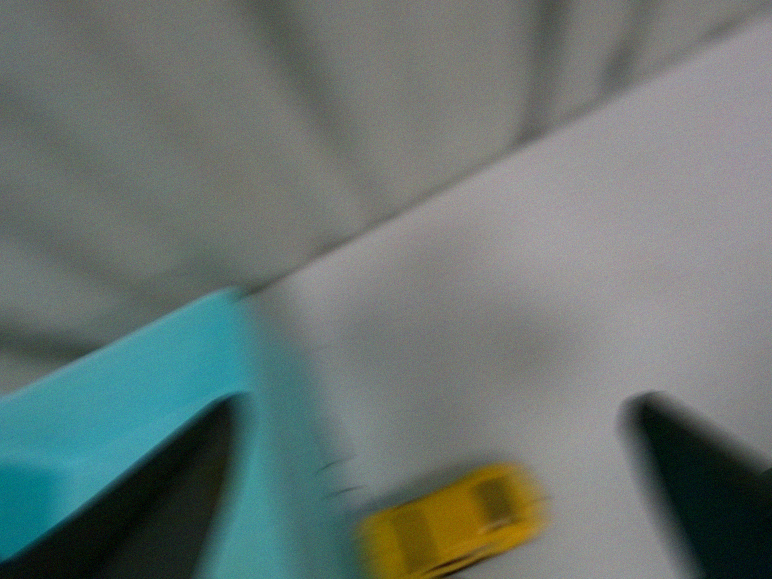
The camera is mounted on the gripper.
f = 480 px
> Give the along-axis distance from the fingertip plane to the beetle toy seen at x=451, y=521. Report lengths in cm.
8.7cm
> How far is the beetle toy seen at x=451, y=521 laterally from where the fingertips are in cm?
right by 2.7cm
